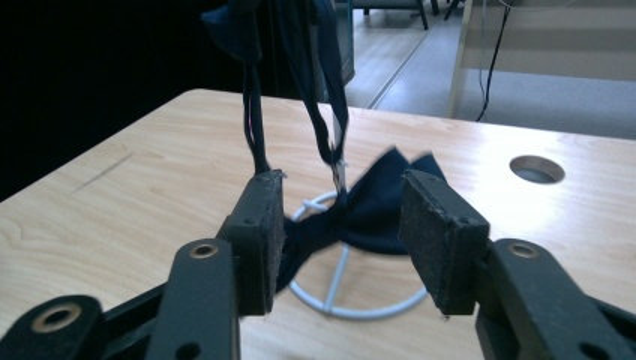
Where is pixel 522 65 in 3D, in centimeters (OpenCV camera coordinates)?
(77.9, -43.4, 122.7)

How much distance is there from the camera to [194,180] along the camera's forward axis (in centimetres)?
37.6

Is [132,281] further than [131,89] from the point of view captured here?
No

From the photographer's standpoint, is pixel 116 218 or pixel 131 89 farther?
pixel 131 89

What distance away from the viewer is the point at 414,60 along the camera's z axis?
2290 millimetres

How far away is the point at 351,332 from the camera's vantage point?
0.729ft

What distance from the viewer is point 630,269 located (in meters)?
0.238

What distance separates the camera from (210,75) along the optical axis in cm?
135.7

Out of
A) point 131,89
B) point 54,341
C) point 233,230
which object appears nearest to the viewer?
point 54,341

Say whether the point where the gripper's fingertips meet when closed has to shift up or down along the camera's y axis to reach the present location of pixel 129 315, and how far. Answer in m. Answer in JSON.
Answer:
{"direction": "down", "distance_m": 0.020}

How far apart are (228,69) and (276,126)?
1032 mm

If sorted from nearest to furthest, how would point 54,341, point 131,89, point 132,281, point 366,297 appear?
1. point 54,341
2. point 366,297
3. point 132,281
4. point 131,89

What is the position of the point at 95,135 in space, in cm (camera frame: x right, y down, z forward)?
(-74.1, -14.7, 108.1)

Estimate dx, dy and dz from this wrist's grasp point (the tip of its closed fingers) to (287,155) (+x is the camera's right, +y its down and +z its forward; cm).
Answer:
(-4.5, -3.6, 28.5)

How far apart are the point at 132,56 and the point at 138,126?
32.06 inches

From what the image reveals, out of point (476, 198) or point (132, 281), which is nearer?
point (132, 281)

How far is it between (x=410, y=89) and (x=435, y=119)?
1.637m

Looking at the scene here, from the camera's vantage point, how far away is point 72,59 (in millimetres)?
974

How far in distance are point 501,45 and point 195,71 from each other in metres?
1.194

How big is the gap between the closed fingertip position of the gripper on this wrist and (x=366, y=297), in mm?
155

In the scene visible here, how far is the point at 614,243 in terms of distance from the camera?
0.256 metres

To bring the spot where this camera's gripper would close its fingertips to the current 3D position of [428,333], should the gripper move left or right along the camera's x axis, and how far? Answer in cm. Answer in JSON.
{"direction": "right", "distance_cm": 6.5}

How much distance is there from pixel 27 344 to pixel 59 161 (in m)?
1.217

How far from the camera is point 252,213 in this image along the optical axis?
0.251 feet

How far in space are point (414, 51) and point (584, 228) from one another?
2429mm

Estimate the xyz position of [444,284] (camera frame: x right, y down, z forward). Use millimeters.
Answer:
(29, 24, 75)

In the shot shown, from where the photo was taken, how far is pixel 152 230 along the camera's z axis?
319 millimetres
